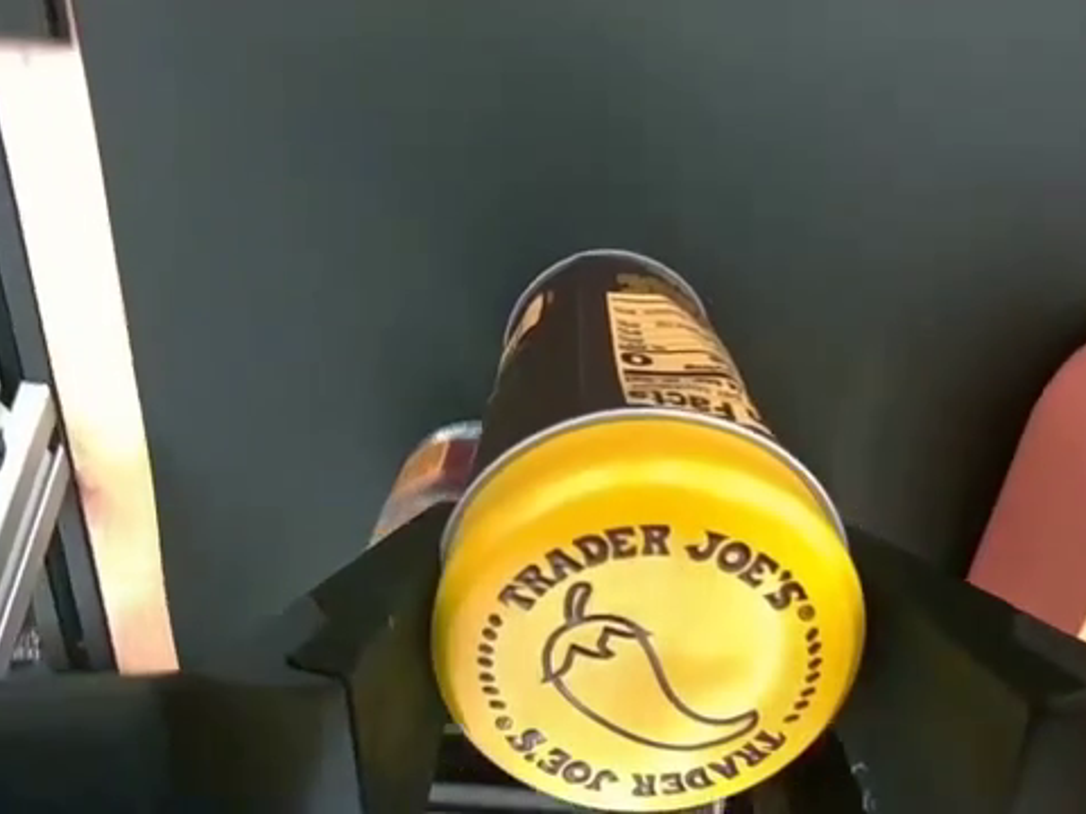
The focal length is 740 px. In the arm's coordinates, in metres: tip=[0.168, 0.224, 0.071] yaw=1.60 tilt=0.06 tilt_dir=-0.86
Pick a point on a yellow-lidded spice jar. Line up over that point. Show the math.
Yellow-lidded spice jar: at (630, 487)
Spot straight below the gripper: (648, 534)
Offset right in the image ≈ -0.003 m
Offset up in the image ≈ 0.024 m
Image right, in the arm's axes = (cos(yaw), sin(yaw)) = (cos(1.60), sin(1.60)) = (-0.029, 1.000)
Image up, in the arm's axes = (-sin(yaw), cos(yaw)) = (-1.000, -0.029)
Move = offset right × image right + offset up × image up = -0.003 × (-0.029, 1.000) + 0.024 × (-1.000, -0.029) = (-0.024, -0.004) m
Goal = tip + move = (0.168, 0.224) + (-0.024, -0.004) = (0.144, 0.220) m
Distance to move = √((-0.024)² + (-0.004)²) = 0.024 m
Lined up before moving (within 0.02 m)? 0.024 ≥ 0.02, so no
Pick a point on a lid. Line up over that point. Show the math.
Lid: at (641, 602)
Spot straight below the gripper: (648, 534)
Offset right in the image ≈ -0.002 m
Offset up in the image ≈ 0.012 m (as if seen from straight overhead; perspective puts the point's pixel below the landing spot)
Image right, in the arm's axes = (cos(yaw), sin(yaw)) = (cos(1.60), sin(1.60)) = (-0.029, 1.000)
Image up, in the arm's axes = (-sin(yaw), cos(yaw)) = (-1.000, -0.029)
Move = offset right × image right + offset up × image up = -0.002 × (-0.029, 1.000) + 0.012 × (-1.000, -0.029) = (-0.012, -0.002) m
Goal = tip + move = (0.168, 0.224) + (-0.012, -0.002) = (0.156, 0.222) m
Distance to move = √((-0.012)² + (-0.002)²) = 0.012 m
Lined up before moving (within 0.02 m)? 0.012 < 0.02, so yes
